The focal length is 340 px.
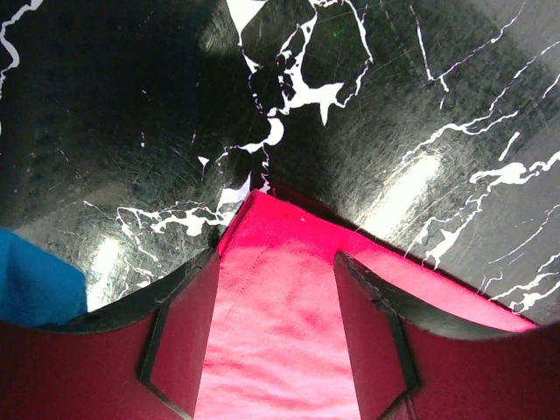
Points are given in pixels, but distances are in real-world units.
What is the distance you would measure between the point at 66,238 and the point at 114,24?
0.092m

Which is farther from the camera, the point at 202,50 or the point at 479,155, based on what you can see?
the point at 479,155

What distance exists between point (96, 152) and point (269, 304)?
10.2cm

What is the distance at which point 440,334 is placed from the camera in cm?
6.2

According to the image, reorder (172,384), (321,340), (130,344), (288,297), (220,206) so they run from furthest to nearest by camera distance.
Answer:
(321,340) > (288,297) > (220,206) > (172,384) > (130,344)

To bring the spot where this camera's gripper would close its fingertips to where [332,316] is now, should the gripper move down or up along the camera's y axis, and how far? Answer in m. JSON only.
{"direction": "down", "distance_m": 0.034}

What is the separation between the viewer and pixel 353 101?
0.378 feet

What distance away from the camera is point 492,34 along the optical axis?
10.4 centimetres

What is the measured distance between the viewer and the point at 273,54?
107mm

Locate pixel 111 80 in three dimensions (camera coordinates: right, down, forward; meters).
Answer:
(-0.056, -0.044, 0.111)

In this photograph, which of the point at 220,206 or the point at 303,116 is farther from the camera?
the point at 220,206

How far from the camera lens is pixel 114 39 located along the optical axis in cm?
10.4

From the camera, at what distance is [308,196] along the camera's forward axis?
0.447 feet

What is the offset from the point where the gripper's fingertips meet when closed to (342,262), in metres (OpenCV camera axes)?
(0.026, 0.000, -0.014)

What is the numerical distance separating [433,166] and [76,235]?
5.90 inches

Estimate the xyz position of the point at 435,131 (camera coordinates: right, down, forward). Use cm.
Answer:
(5.5, -2.9, 12.1)

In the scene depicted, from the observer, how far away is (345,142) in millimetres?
123

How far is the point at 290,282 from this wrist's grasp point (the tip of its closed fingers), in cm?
1.8

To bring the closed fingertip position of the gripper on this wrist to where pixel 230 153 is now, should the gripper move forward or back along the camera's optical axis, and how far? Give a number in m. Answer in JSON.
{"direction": "back", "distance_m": 0.023}

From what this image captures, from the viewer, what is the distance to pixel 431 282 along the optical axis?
0.530 feet

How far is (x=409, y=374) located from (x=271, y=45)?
97 mm

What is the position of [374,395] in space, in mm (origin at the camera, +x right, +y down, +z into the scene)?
(24, 47, 87)

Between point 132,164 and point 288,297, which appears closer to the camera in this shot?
point 132,164

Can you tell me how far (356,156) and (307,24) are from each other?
4.8cm

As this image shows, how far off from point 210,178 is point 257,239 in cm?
3.2

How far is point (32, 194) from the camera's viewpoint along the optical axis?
0.135 metres

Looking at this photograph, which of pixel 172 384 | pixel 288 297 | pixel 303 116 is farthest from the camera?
pixel 288 297
